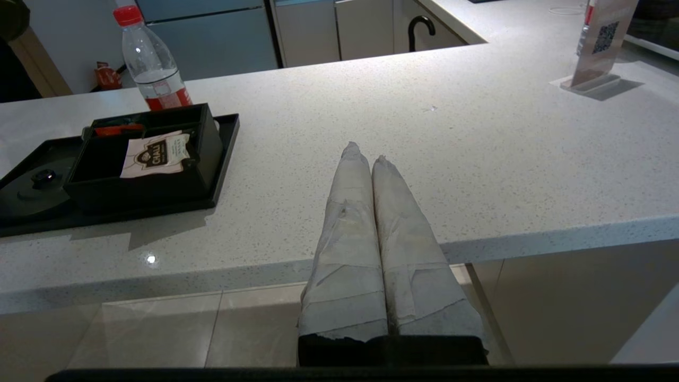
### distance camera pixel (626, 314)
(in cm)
The camera is 62.6 centimetres from pixel (626, 314).

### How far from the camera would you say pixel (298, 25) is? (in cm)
Maybe 196.5 centimetres.

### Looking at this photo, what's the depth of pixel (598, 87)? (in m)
About 0.595 metres.

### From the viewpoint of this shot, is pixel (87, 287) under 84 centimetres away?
yes

